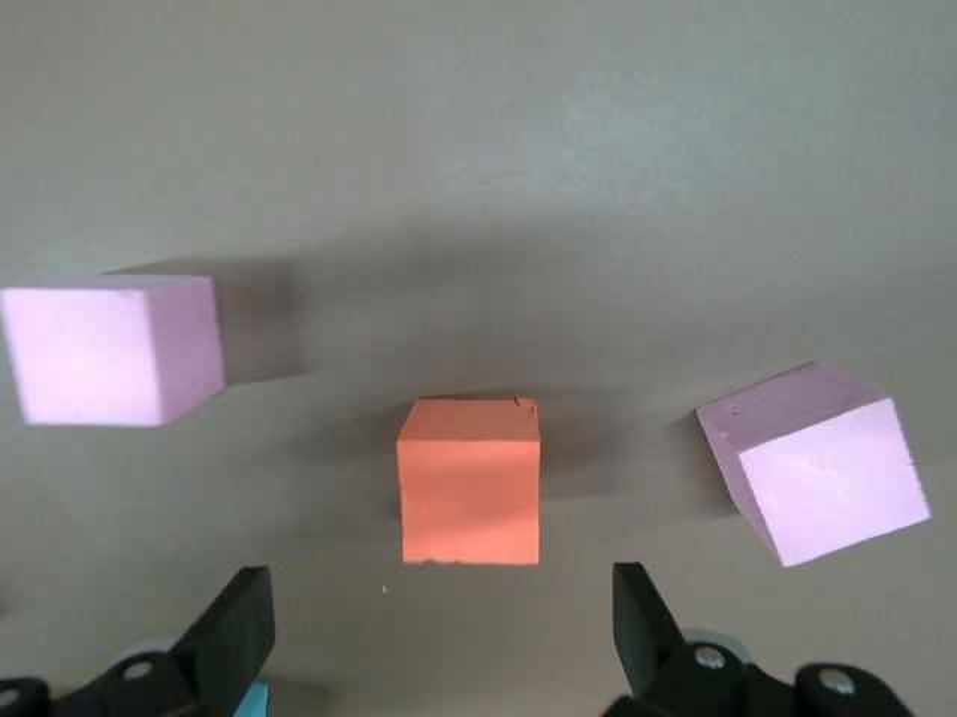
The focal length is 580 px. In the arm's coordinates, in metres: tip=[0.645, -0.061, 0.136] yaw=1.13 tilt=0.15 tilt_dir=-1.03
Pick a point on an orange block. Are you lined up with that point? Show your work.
Orange block: pixel (467, 451)
Where the gripper would land: (471, 452)
Offset right in the picture: about -0.001 m
Offset up in the picture: about 0.000 m
Picture right, in the arm's axes = (cos(yaw), sin(yaw)) = (cos(1.13), sin(1.13)) = (0.427, 0.904)
Picture up, in the arm's axes = (-sin(yaw), cos(yaw)) = (-0.904, 0.427)
Move = offset right * picture right + offset up * picture up = -0.001 * (0.427, 0.904) + 0.000 * (-0.904, 0.427) = (0.000, -0.001) m
New position = tip + move = (0.645, -0.061) + (0.000, -0.001) = (0.645, -0.062) m
Length of the move = sqrt(0.000^2 + (-0.001)^2) = 0.001 m
Lined up (within 0.02 m)? 0.001 < 0.02, so yes
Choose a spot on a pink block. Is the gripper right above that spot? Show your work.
Pink block: pixel (111, 350)
Where the gripper would land: (471, 452)
Offset right in the picture: about -0.152 m
Offset up in the picture: about 0.046 m
Picture right, in the arm's axes = (cos(yaw), sin(yaw)) = (cos(1.13), sin(1.13)) = (0.427, 0.904)
Picture up, in the arm's axes = (-sin(yaw), cos(yaw)) = (-0.904, 0.427)
Move = offset right * picture right + offset up * picture up = -0.152 * (0.427, 0.904) + 0.046 * (-0.904, 0.427) = (-0.106, -0.118) m
New position = tip + move = (0.645, -0.061) + (-0.106, -0.118) = (0.539, -0.179) m
Length of the move = sqrt((-0.106)^2 + (-0.118)^2) = 0.159 m
Lined up (within 0.02 m)? 0.159 >= 0.02, so no
